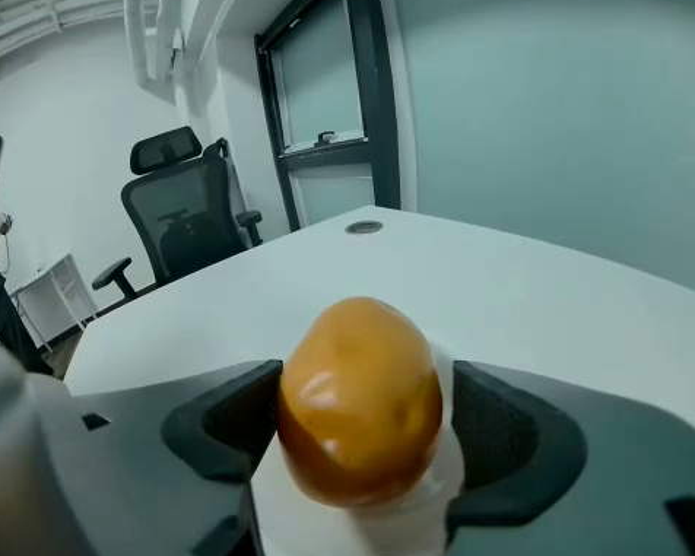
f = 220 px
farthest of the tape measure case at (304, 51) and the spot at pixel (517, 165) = No tape measure case visible.
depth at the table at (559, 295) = 6.9 inches.
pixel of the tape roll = Not in this picture.
